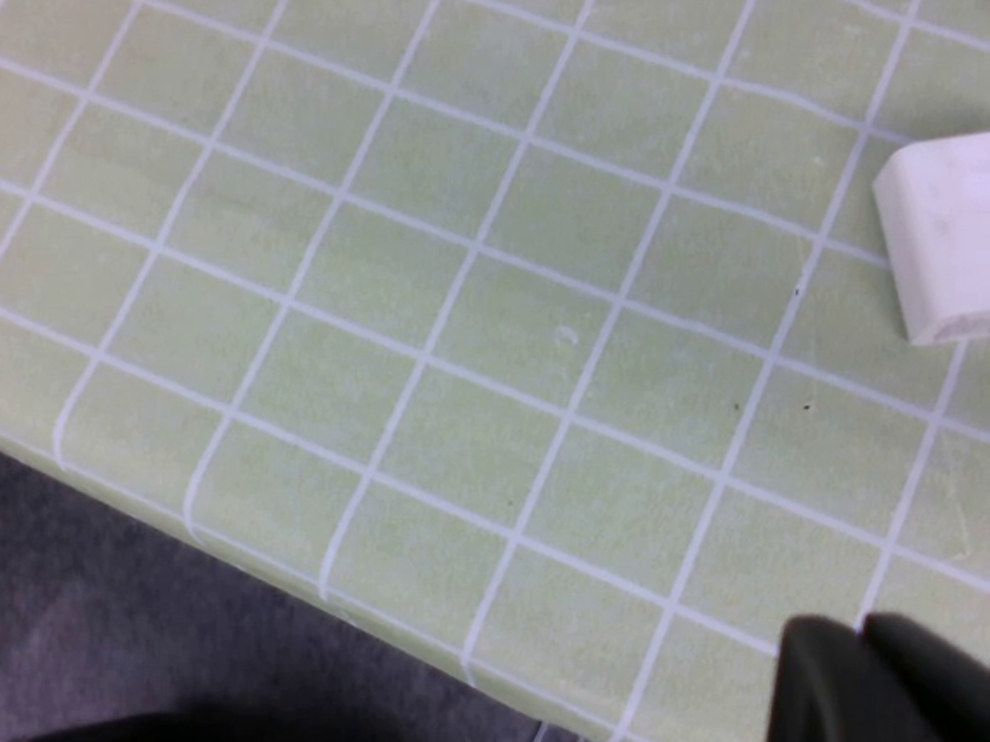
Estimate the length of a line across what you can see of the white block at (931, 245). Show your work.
Actual size ≈ 6.0 cm
Edge pixels: (931, 141), (931, 342)
Apparent size = 342 - 141 = 201 px
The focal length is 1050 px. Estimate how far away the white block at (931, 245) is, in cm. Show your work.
Depth = focal length × actual size / apparent size = 1050 × 6.0 / 201 = 31.3 cm
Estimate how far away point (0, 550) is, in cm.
117.2
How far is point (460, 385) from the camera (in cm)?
34.6
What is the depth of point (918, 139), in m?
0.350
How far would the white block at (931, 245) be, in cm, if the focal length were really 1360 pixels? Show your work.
Depth = focal length × actual size / apparent size = 1360 × 6.0 / 201 = 40.6 cm
